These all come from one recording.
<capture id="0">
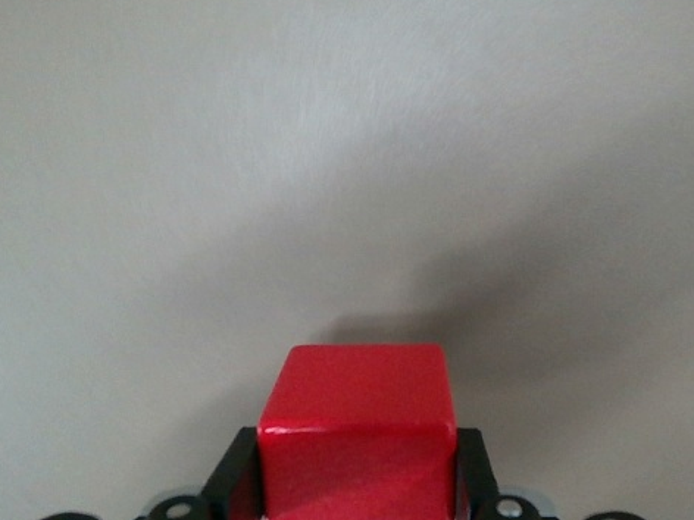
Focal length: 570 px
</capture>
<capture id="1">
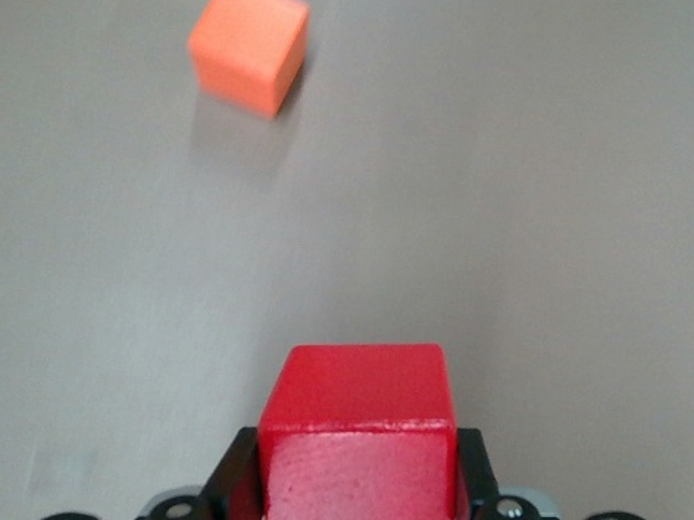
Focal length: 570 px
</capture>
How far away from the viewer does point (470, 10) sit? 37.9 centimeters
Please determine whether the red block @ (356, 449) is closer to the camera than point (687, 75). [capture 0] yes
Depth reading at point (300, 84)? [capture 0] 20.7 centimeters
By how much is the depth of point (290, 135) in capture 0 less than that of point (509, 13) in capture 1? 17.1 centimeters
